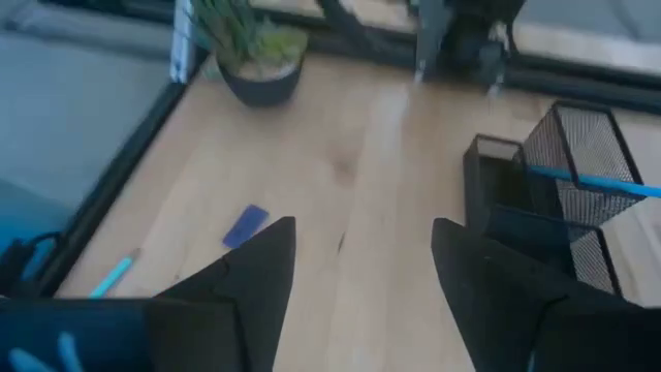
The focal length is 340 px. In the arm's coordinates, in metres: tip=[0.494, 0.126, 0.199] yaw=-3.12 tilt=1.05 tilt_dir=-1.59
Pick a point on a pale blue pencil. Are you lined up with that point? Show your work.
Pale blue pencil: pixel (594, 180)
Where the gripper would land if it went straight down: (325, 368)
Offset right in the image ~ 0.225 m
Offset up in the image ~ 0.128 m
Image right, in the arm's axes = (cos(yaw), sin(yaw)) = (cos(-3.12), sin(-3.12)) = (-1.000, -0.022)
Image up, in the arm's axes = (-sin(yaw), cos(yaw)) = (0.022, -1.000)
Move = offset right * image right + offset up * image up = 0.225 * (-1.000, -0.022) + 0.128 * (0.022, -1.000) = (-0.222, -0.133) m
New position = tip + move = (0.494, 0.126) + (-0.222, -0.133) = (0.272, -0.007) m
Length of the move = sqrt((-0.222)**2 + (-0.133)**2) = 0.259 m
Lined up (within 0.02 m)? 0.259 >= 0.02, so no
